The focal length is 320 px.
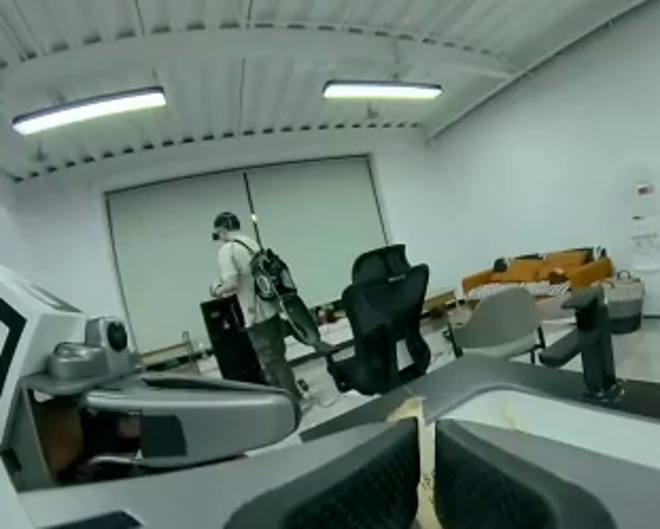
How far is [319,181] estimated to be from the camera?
4.800m

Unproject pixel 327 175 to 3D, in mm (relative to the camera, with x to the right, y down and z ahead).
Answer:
(-63, -1330, 4830)

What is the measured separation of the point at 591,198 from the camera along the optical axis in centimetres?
273.6

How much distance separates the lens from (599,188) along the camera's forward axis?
261.2 cm

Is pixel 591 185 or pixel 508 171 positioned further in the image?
pixel 508 171

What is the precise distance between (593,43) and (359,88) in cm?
255.7

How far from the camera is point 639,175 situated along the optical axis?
196.2 centimetres

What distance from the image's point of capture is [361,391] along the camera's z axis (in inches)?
73.71

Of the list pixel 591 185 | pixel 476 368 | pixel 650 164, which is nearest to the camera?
pixel 476 368

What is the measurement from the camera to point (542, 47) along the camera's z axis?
261.5 cm

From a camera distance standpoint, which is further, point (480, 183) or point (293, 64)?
point (480, 183)

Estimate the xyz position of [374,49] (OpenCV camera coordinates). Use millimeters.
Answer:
(309, -1954, 2626)

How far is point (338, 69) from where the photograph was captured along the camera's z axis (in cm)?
315.3

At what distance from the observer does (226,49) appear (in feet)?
7.611

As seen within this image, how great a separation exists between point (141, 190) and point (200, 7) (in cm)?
284.8

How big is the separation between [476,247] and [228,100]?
155.32 inches

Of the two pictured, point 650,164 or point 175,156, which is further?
point 175,156

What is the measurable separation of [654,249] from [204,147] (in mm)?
5290

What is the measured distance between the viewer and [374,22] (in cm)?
245.5

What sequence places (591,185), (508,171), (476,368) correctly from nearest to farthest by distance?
(476,368), (591,185), (508,171)

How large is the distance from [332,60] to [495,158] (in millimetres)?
2639

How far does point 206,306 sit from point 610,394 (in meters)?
3.497

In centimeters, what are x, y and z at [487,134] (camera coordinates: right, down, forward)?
(211.9, -185.9, 396.1)
